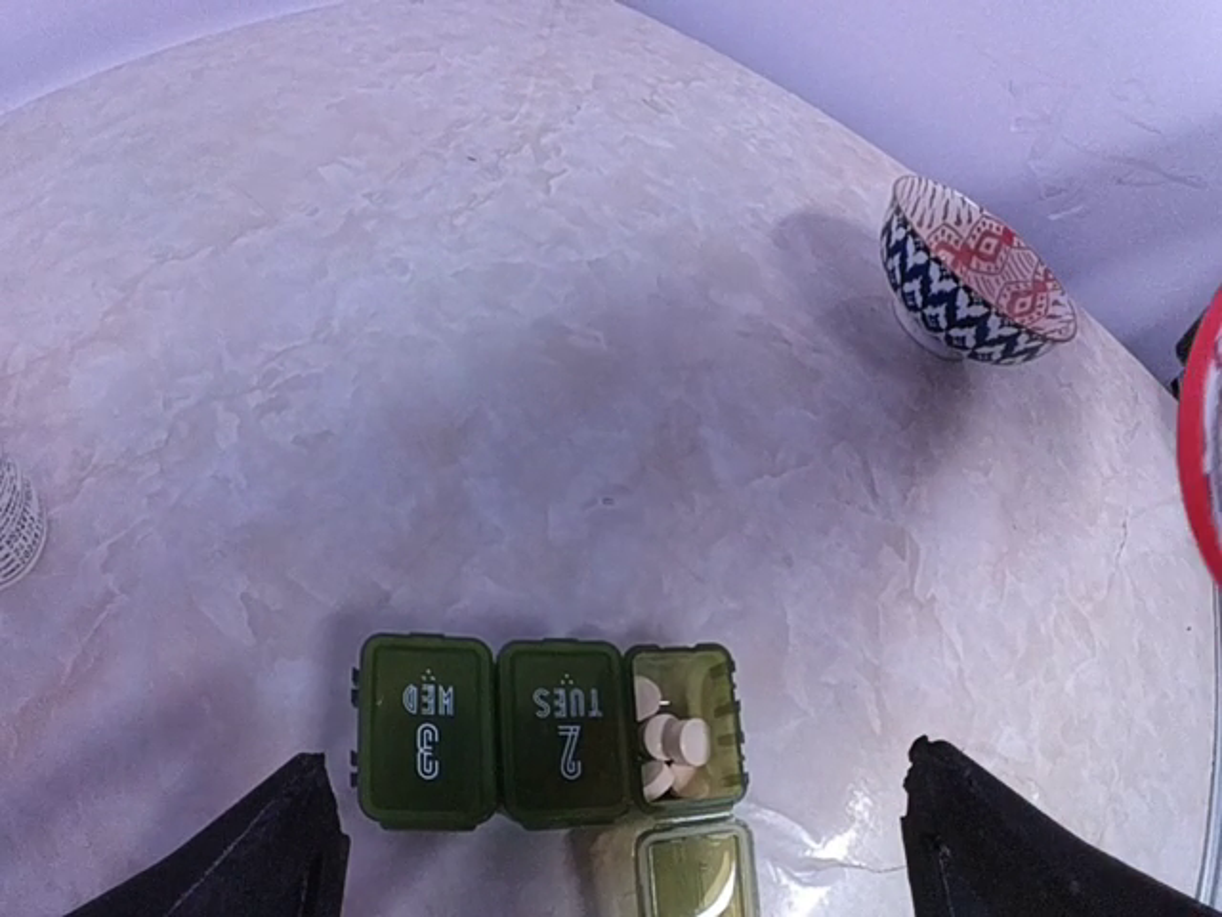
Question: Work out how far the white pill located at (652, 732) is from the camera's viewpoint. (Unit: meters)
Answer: 0.144

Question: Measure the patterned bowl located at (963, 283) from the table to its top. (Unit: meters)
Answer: 0.056

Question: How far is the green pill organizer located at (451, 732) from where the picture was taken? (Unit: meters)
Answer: 0.128

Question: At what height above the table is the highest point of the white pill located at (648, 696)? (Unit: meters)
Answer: 0.023

